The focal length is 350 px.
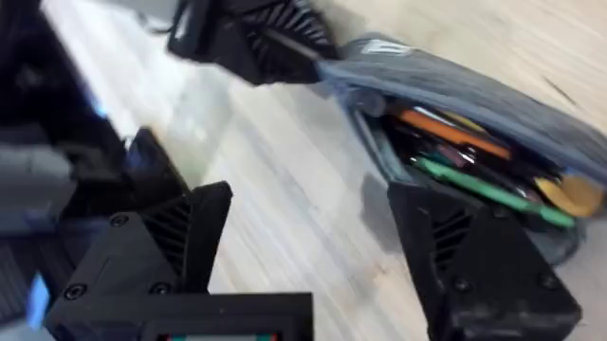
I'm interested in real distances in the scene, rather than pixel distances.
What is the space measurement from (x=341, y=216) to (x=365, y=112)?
14.5cm

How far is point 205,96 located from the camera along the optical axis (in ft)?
1.525

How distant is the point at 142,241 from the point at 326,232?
25.9 cm

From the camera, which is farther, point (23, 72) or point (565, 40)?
point (23, 72)

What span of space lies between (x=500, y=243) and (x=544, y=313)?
2.8cm

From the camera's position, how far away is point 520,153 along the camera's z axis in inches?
9.22

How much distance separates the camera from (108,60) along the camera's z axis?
59.3 centimetres

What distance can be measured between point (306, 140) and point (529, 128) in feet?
0.746

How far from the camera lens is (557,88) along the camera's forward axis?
25.4cm

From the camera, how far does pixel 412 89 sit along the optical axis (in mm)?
216

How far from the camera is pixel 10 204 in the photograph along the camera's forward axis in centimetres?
33.2

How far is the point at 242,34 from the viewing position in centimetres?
27.2

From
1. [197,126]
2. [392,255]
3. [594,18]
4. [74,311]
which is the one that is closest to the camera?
[74,311]

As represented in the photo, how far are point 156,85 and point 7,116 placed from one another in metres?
2.478

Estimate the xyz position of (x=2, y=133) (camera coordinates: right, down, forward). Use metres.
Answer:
(-1.962, -0.207, 2.227)

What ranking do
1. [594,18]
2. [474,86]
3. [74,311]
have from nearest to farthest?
[74,311]
[474,86]
[594,18]

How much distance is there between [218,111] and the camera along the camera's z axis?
453 millimetres

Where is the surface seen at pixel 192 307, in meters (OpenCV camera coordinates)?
(-0.033, 0.040, 0.098)

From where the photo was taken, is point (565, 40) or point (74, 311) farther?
point (565, 40)

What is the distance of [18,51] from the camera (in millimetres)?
2317

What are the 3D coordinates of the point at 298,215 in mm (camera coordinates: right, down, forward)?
(-11, 57, 390)

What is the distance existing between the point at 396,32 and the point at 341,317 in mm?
290

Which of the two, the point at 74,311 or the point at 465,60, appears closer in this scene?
the point at 74,311
